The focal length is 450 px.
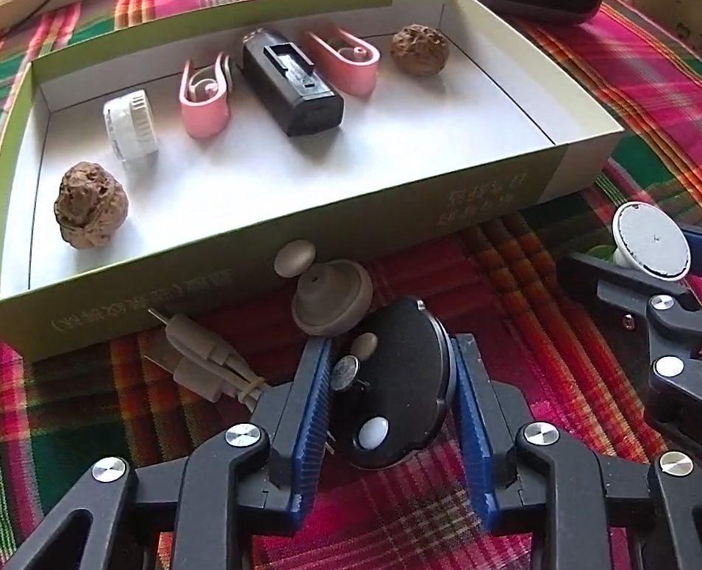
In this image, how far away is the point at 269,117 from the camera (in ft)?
0.63

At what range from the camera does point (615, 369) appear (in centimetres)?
13.7

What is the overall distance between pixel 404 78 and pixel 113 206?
0.15 metres

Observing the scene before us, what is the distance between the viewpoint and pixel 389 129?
192 millimetres

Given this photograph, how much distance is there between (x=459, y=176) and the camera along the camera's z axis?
13.4cm

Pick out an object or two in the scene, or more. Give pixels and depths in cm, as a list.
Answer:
- plug [327, 295]: 12.6 cm
- green-edged white box [271, 247]: 12.6 cm

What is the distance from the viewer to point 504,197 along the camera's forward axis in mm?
156

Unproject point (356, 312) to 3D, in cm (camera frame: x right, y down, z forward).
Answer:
(0.1, 0.8, 12.5)

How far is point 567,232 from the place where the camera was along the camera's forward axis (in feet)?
0.55

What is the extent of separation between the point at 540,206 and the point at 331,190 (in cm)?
8.6

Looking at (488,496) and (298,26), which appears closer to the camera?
(488,496)

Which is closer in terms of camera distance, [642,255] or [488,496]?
[488,496]

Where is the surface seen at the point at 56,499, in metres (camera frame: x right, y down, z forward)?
(-0.090, 0.068, 0.106)

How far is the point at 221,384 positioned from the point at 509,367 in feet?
0.29

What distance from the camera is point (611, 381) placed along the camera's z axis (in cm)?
13.5

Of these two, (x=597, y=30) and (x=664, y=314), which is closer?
(x=664, y=314)

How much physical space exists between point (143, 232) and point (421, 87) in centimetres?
14.9

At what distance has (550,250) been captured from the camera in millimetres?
163
